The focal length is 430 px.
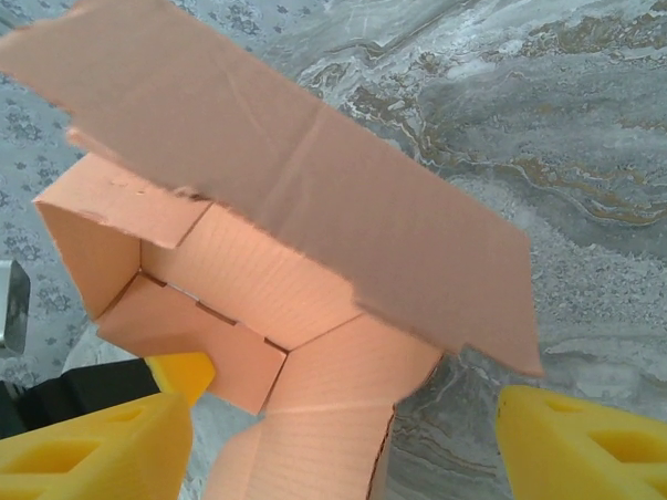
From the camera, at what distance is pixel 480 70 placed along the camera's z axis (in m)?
0.306

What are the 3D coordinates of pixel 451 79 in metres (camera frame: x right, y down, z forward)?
(0.089, -0.128, 0.321)

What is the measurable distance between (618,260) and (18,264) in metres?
0.290

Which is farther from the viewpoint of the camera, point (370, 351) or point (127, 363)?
point (127, 363)

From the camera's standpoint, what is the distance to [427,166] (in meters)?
0.304

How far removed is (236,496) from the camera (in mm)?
217

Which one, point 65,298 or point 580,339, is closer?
point 580,339

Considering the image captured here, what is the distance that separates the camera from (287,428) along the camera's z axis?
20.3 centimetres

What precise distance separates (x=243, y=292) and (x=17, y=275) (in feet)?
0.364

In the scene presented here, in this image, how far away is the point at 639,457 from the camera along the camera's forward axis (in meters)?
0.071

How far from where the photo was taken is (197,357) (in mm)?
233

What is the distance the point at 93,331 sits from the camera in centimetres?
58.1

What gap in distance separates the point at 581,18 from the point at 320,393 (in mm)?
275

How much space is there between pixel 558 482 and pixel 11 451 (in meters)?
0.088

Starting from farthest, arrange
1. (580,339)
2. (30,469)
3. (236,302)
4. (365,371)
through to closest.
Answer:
1. (236,302)
2. (580,339)
3. (365,371)
4. (30,469)

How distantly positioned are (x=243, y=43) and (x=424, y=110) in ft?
1.267

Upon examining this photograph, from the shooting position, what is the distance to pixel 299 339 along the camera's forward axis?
23.3 centimetres

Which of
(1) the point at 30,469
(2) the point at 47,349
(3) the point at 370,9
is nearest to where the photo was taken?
(1) the point at 30,469

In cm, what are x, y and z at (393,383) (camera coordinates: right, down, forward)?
(2.0, 4.3, 14.1)

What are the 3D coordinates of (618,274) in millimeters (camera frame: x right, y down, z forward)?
(134, 12, 200)

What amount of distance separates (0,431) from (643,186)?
0.297m

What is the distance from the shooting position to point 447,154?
297 mm

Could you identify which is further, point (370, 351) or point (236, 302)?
point (236, 302)
